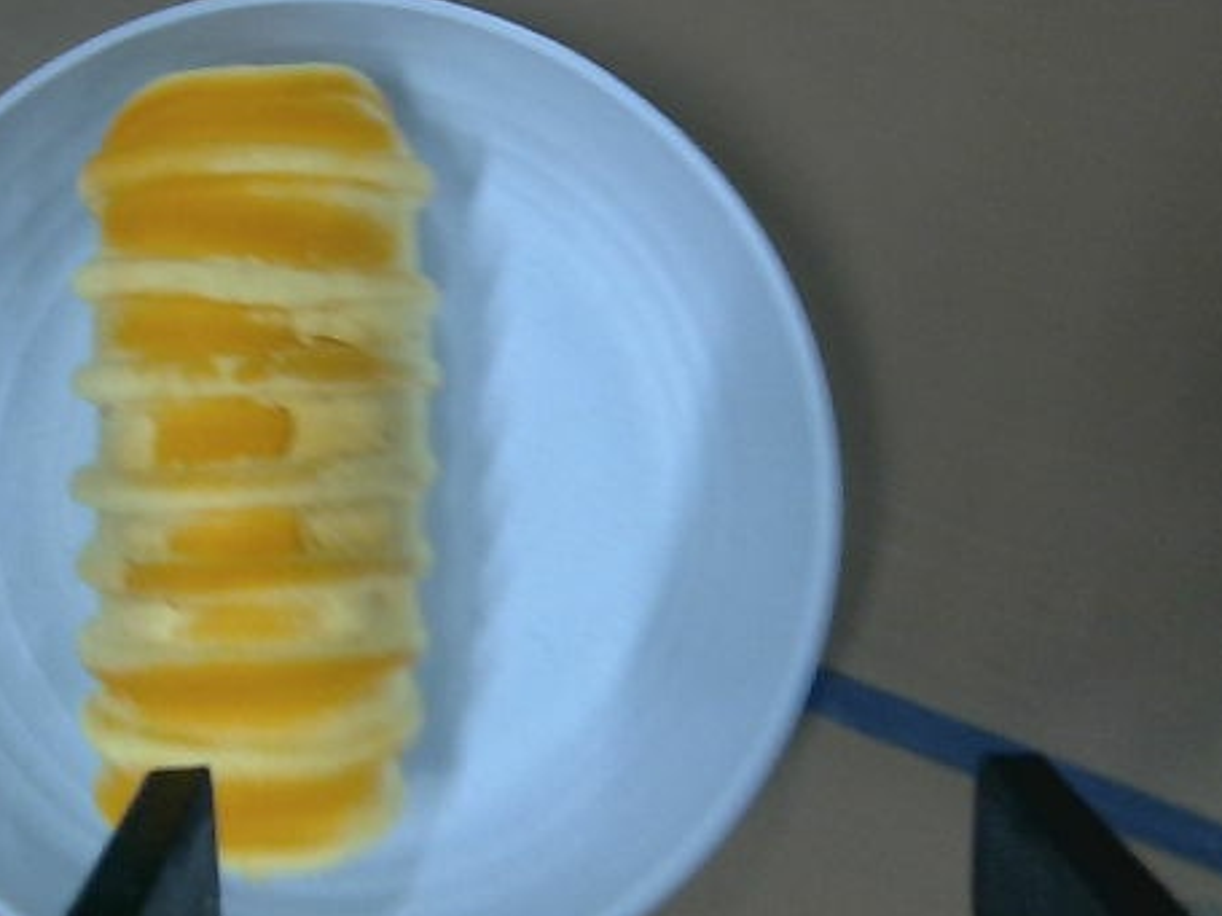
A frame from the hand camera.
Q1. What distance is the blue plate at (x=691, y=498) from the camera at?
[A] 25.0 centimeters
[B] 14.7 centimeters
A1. A

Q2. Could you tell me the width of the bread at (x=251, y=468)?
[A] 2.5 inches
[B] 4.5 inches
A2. A

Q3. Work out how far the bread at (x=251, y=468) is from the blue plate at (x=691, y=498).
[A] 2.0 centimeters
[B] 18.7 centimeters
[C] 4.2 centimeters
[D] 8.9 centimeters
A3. D

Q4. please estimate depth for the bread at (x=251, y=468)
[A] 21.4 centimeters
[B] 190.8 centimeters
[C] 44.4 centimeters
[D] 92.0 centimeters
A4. A

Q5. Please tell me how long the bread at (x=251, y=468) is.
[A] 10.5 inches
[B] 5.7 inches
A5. B

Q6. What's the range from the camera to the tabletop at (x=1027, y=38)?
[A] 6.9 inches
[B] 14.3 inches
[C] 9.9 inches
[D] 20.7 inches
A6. C

